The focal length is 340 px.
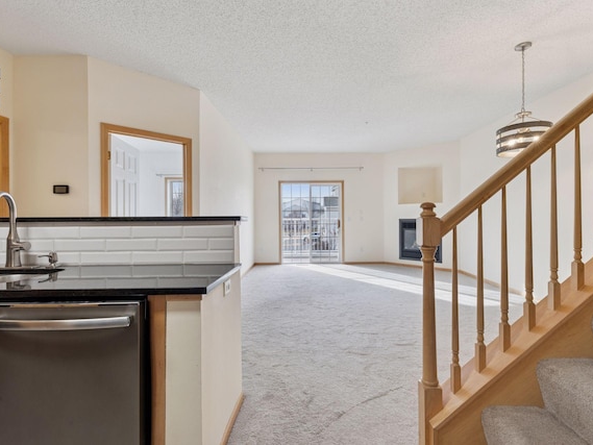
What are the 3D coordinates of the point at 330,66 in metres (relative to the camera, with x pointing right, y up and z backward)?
(0.37, 1.68, -3.64)

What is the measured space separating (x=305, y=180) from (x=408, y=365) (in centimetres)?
630

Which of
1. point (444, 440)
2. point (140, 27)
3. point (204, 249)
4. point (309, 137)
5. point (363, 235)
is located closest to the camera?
point (444, 440)

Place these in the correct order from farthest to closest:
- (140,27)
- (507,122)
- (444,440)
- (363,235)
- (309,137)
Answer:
(363,235) > (309,137) > (507,122) > (140,27) > (444,440)

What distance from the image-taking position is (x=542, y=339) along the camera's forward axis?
4.40 ft

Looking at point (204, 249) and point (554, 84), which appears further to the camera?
point (554, 84)

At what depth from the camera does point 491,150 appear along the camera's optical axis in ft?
18.6

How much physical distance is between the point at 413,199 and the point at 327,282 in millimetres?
3463

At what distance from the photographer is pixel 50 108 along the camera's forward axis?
3.58 m

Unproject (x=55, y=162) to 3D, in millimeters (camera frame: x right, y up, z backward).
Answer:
(-2484, 624, -3588)

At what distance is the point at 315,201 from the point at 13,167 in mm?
6048

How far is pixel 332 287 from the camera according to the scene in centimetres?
557

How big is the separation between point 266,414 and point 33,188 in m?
3.33

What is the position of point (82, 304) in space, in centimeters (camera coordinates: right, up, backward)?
(-72, -28, -118)

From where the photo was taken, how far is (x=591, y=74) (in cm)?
368

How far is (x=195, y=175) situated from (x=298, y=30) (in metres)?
2.16

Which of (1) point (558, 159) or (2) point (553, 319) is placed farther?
(1) point (558, 159)

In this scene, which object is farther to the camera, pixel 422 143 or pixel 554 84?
pixel 422 143

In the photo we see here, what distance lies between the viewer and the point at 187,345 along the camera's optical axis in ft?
4.16

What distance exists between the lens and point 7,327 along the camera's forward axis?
45.5 inches

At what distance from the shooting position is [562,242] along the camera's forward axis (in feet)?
12.8

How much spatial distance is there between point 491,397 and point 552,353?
1.03 ft

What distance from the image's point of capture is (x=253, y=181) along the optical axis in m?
8.40
